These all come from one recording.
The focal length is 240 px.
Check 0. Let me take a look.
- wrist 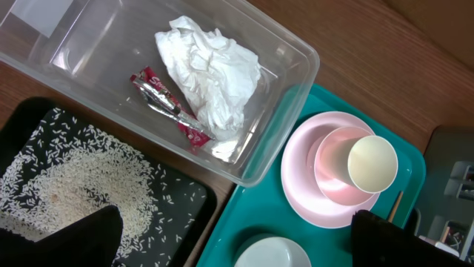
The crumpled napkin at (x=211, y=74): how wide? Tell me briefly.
About 14.0 cm, judging by the image.
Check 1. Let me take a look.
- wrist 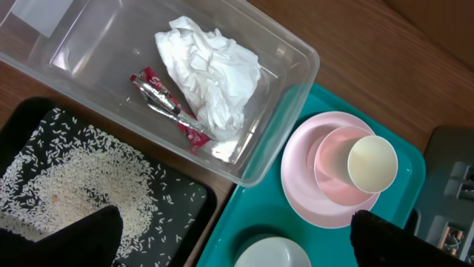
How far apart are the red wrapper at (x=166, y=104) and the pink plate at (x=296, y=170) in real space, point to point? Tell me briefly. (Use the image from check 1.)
Close to 22.1 cm.
